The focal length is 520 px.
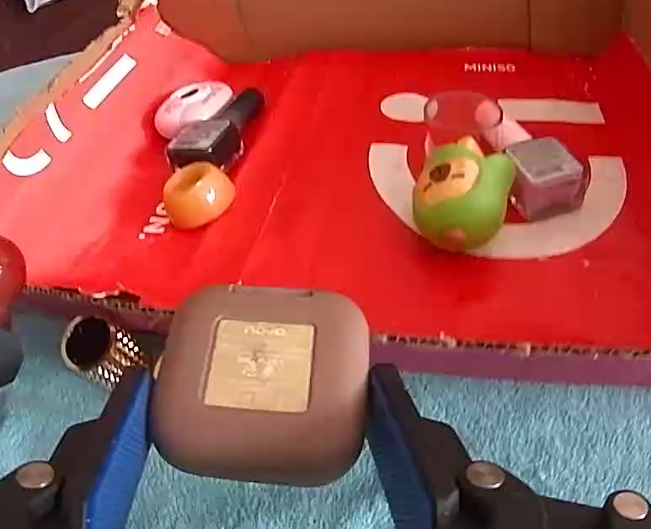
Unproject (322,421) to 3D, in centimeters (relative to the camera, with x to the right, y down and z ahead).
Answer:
(0.0, 3.2, 10.3)

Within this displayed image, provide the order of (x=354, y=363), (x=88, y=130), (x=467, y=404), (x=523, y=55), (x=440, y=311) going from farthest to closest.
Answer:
(x=523, y=55), (x=88, y=130), (x=440, y=311), (x=467, y=404), (x=354, y=363)

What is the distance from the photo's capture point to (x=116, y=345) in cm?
18.0

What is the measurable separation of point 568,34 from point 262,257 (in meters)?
0.262

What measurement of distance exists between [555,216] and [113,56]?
30.0 centimetres

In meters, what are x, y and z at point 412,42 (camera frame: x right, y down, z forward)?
(0.066, -0.157, 0.343)

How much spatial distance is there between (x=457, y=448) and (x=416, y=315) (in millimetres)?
108

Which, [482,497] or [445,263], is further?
[445,263]

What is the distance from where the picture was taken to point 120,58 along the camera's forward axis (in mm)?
328

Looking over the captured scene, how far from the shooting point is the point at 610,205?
219 millimetres

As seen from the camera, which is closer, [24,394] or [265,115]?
[24,394]

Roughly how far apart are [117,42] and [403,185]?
0.227 meters

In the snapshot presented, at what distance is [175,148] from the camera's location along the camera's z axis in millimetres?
270

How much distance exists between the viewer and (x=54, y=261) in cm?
24.2

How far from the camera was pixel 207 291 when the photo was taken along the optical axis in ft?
0.406

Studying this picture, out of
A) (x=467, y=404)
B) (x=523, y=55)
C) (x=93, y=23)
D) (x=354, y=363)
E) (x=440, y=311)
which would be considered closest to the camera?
(x=354, y=363)

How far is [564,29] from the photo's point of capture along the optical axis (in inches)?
11.88

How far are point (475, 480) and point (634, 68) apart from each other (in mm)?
296

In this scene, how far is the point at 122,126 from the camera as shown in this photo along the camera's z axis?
306 mm

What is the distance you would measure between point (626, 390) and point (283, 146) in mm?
214

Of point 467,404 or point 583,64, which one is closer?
point 467,404

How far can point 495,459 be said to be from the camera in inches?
6.18

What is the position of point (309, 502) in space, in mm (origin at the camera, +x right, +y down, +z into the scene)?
(-3, 78, 157)
